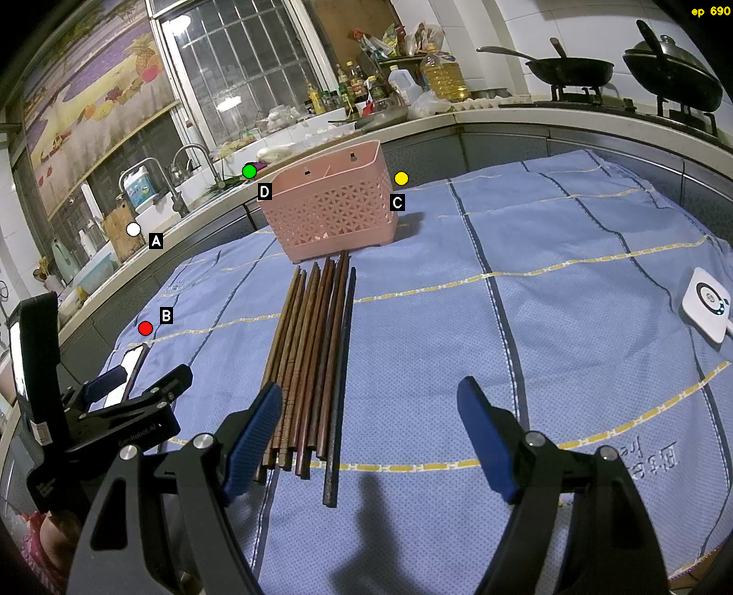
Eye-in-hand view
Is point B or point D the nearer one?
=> point B
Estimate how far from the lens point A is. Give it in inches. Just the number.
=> 37.9
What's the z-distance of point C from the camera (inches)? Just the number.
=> 32.4
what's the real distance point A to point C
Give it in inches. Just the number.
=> 49.2
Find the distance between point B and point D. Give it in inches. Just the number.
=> 30.3
